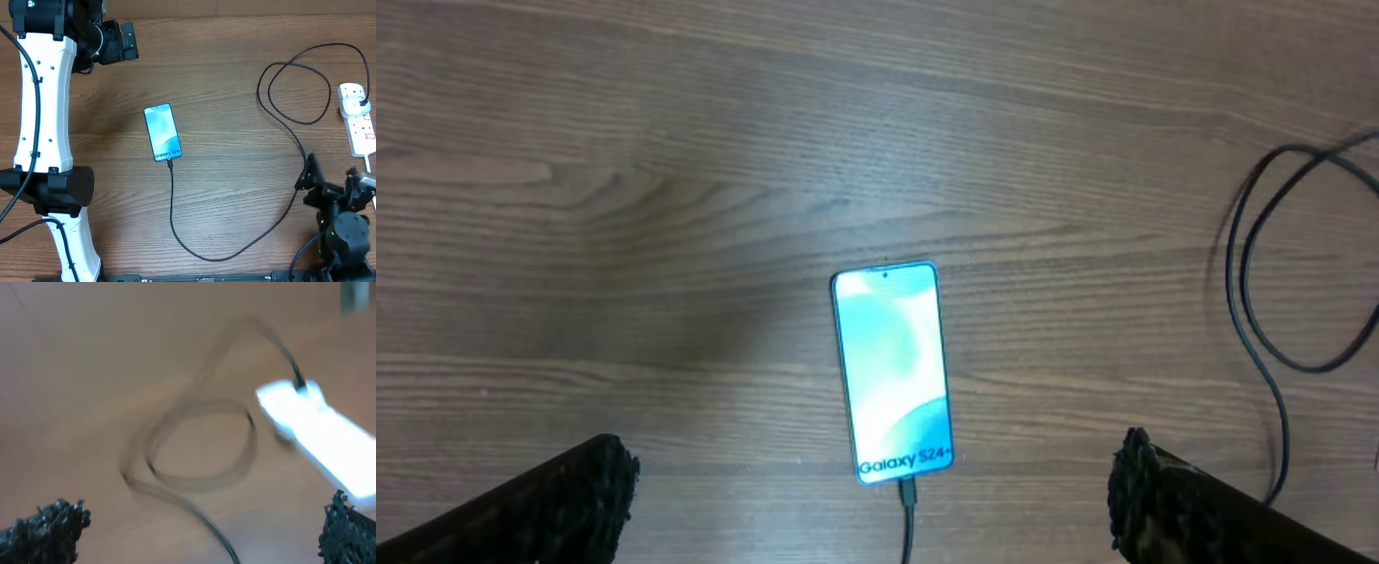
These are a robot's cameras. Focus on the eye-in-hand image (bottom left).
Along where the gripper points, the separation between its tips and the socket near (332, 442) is 7.0 in.
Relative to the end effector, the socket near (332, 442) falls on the right.
